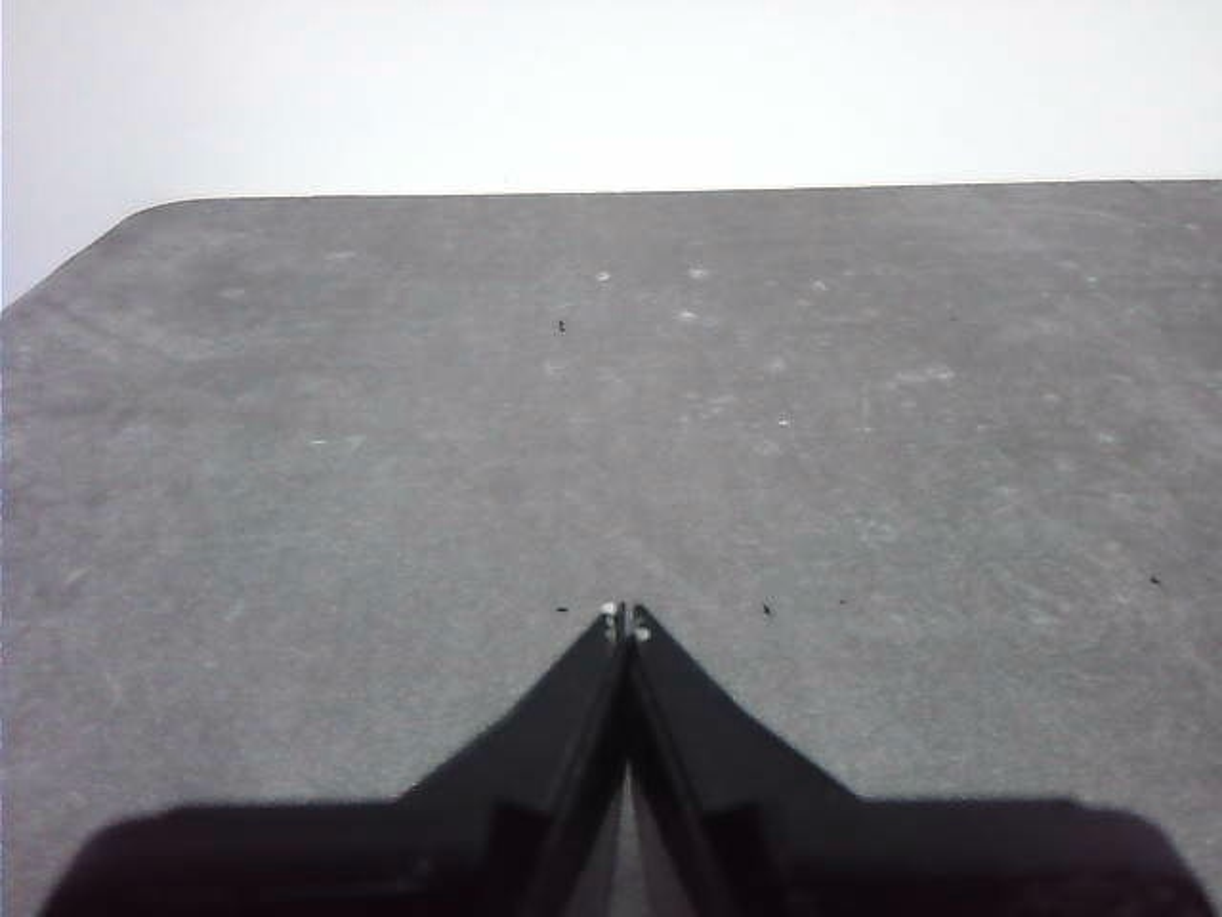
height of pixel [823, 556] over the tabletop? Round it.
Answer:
0.00 meters
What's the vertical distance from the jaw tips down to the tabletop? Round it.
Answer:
0.12 meters
